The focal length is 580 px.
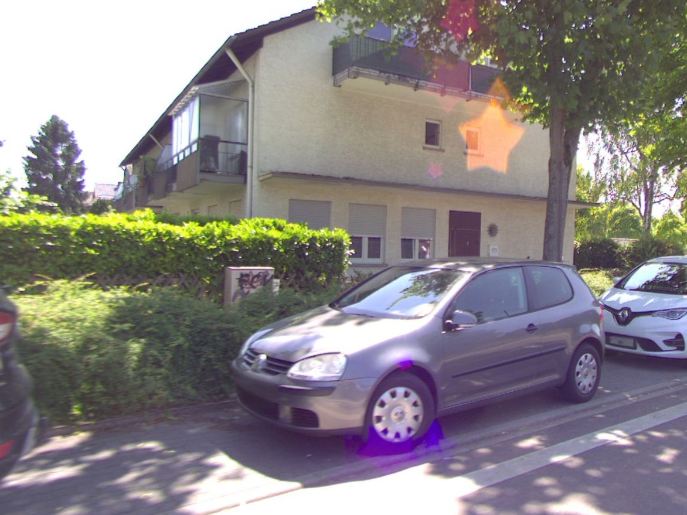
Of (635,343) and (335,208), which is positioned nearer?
(635,343)

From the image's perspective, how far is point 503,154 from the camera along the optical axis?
19.3 metres

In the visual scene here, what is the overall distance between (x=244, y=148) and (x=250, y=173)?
3.63ft

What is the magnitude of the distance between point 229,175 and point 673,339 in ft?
39.9

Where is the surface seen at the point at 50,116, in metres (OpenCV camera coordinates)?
(-38.99, -18.26, 84.05)

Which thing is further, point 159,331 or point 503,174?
point 503,174

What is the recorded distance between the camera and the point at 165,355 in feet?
19.5

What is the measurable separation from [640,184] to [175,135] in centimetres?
2061

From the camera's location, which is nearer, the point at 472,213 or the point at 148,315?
the point at 148,315

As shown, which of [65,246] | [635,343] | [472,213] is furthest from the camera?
[472,213]

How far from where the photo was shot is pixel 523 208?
19.7 m

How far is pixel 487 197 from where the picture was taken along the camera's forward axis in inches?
717

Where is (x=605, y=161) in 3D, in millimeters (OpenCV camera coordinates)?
(12649, -4484, 26853)

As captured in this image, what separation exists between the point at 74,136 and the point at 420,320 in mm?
89116

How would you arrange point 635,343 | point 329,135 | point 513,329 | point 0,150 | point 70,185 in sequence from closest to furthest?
1. point 513,329
2. point 635,343
3. point 329,135
4. point 0,150
5. point 70,185

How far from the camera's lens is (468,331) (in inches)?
192

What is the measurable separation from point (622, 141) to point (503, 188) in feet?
28.6

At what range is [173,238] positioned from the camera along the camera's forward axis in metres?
10.1

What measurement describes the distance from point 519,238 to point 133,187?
19.2m

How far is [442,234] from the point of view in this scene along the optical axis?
18357mm

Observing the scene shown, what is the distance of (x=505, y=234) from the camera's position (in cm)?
1945

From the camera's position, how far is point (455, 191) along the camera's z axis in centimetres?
1706

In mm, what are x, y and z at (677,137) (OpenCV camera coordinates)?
(11460, -3970, 18766)
